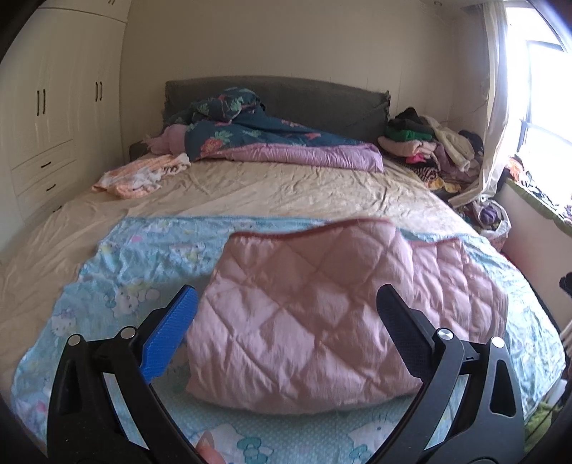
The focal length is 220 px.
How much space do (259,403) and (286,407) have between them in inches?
1.17

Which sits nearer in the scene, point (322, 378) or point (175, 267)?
point (322, 378)

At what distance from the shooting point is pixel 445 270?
31.9 centimetres

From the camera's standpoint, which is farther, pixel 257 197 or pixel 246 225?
pixel 257 197

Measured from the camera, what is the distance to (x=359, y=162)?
122.6 centimetres

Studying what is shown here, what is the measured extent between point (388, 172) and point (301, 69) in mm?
1362

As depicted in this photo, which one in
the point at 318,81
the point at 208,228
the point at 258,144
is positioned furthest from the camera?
the point at 318,81

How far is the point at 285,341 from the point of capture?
21.8 centimetres

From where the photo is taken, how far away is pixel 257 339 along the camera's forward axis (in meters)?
0.22

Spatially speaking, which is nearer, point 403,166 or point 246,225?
point 246,225

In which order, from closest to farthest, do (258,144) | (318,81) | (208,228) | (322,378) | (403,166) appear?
(322,378) → (208,228) → (258,144) → (403,166) → (318,81)

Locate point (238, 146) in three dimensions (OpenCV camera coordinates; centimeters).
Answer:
(-26.5, -45.1, 115.6)

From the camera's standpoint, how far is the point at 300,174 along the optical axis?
42.02 inches

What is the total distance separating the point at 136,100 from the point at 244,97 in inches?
62.08

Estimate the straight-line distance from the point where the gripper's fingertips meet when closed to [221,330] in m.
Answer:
0.14

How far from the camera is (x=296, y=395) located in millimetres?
181

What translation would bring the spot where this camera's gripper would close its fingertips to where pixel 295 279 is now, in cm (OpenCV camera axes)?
(1.4, 3.5, 15.9)

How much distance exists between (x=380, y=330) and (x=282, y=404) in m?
0.14

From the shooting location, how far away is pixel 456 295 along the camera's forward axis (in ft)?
0.88

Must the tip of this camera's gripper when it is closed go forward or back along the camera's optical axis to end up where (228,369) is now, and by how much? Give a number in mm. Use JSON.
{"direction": "forward", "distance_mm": 59}

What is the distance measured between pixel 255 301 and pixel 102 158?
255.7 cm

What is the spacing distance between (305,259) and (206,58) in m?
2.30

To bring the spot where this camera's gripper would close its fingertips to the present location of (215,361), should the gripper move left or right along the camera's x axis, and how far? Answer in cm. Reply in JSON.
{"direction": "left", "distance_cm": 7.4}

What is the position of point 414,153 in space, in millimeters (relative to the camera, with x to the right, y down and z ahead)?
(1005, -578, 1437)

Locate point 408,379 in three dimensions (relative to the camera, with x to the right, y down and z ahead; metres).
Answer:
(0.144, 0.179, 0.182)

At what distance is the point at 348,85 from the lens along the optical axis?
1.81m

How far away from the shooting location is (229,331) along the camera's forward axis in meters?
0.22
